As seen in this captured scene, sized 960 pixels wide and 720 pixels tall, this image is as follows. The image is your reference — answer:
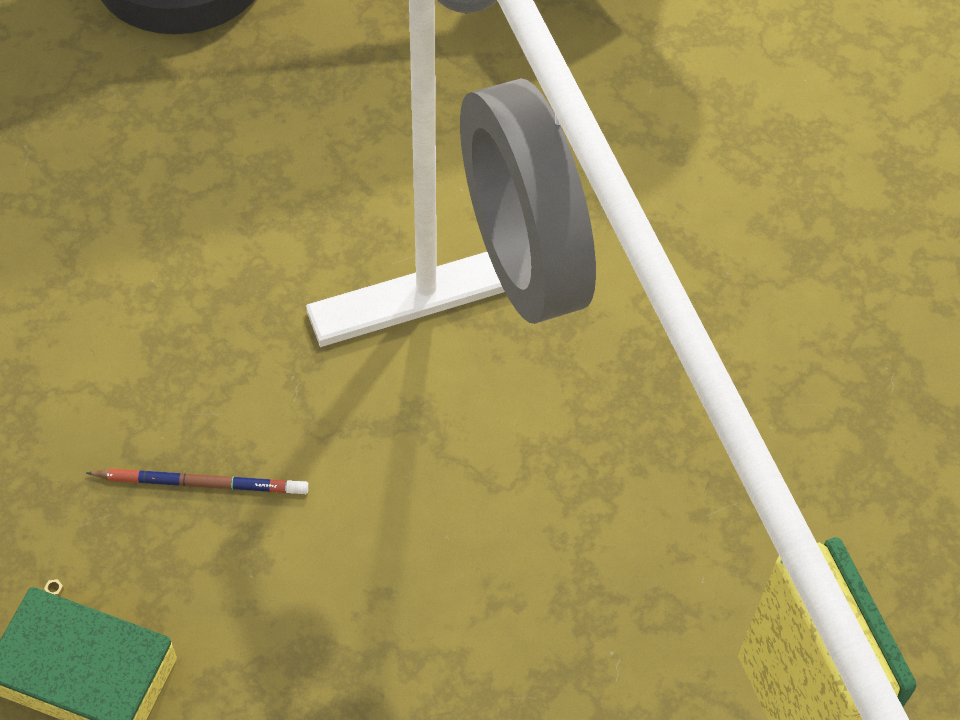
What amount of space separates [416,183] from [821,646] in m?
0.50

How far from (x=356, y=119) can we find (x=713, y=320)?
0.30 m

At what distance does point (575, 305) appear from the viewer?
75.2cm

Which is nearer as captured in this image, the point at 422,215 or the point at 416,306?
the point at 422,215

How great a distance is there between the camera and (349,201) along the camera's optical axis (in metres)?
1.18

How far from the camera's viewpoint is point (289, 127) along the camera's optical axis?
121.4 cm

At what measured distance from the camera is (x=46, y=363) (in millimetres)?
1106

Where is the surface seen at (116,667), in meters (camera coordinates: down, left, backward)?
(0.176, 0.208, -0.964)

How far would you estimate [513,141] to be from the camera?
71.6 centimetres

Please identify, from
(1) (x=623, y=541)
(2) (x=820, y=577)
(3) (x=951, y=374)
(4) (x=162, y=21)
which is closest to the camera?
(2) (x=820, y=577)

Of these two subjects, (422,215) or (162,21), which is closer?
(422,215)

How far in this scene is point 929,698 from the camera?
3.265 feet

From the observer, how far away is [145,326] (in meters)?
1.12

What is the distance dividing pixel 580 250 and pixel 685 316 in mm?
98

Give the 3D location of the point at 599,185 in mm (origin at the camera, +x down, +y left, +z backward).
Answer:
(-70, -48, -673)

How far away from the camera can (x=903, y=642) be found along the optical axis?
39.91 inches

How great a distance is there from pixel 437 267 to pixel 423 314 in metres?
0.04
